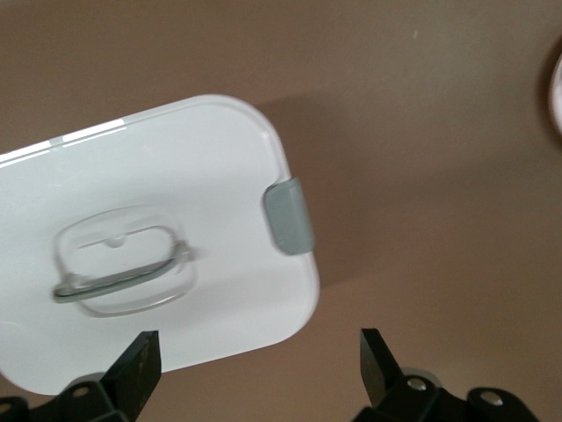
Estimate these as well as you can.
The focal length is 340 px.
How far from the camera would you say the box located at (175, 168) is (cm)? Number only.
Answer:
28.8
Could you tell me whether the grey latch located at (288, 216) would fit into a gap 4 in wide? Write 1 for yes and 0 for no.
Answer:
1
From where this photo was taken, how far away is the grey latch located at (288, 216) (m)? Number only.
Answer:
0.292
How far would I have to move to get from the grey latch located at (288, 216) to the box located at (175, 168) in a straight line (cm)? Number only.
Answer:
10.5
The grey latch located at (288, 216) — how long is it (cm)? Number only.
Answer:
6.4
